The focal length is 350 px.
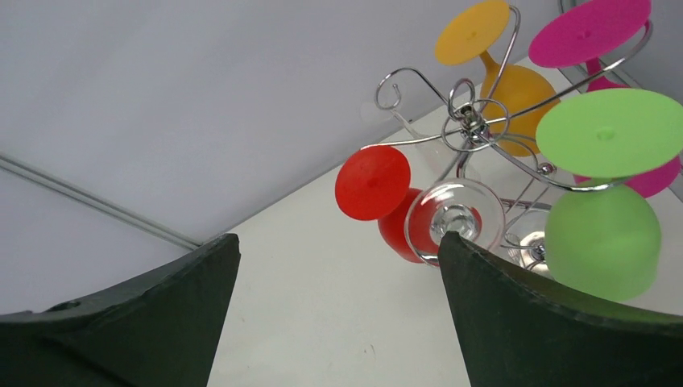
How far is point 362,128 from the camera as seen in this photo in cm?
88.2

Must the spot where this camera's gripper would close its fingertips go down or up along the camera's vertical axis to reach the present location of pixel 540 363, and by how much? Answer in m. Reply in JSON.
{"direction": "down", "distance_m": 0.018}

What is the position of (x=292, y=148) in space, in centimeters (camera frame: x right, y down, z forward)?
(-13.1, -12.6, 91.9)

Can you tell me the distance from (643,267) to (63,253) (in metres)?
1.102

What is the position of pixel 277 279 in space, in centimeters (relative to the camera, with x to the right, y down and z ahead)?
(-15.6, 19.9, 83.9)

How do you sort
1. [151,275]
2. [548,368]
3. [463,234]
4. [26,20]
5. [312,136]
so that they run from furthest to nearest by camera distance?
[312,136]
[26,20]
[463,234]
[151,275]
[548,368]

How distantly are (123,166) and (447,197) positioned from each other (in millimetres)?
910

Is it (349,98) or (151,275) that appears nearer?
(151,275)

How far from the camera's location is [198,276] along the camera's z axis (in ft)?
0.346

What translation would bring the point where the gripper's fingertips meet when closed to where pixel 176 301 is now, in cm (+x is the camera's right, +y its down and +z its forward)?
(-4.3, 1.0, -5.7)

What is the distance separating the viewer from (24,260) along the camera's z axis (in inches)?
31.10

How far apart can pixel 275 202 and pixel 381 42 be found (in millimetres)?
538

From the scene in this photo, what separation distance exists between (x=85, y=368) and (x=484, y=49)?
334mm

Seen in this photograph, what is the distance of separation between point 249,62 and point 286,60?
0.077 metres

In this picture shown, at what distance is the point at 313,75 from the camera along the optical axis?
2.521 ft

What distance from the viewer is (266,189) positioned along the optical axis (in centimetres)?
101.9

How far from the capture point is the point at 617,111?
0.215 metres

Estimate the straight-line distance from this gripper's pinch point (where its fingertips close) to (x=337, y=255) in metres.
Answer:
0.620

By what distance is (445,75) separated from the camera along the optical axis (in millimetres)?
805

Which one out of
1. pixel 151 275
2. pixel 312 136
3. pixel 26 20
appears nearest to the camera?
pixel 151 275

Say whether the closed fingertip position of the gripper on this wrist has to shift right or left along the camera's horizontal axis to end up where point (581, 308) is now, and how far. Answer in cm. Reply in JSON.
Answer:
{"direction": "right", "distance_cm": 5.0}

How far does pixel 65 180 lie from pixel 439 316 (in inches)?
38.51

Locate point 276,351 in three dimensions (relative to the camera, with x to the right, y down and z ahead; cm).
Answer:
(-13.9, 32.7, 73.4)

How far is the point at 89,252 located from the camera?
0.907 metres

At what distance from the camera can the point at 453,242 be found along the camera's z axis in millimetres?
131

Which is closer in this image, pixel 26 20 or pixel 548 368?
pixel 548 368

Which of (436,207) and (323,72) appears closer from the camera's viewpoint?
(436,207)
